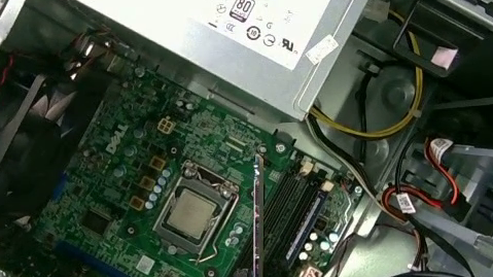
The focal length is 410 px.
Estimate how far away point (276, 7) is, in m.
0.19
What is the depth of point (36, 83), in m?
0.19
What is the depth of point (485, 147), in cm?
24.5
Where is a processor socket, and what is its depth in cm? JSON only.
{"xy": [199, 205], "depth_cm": 33.0}
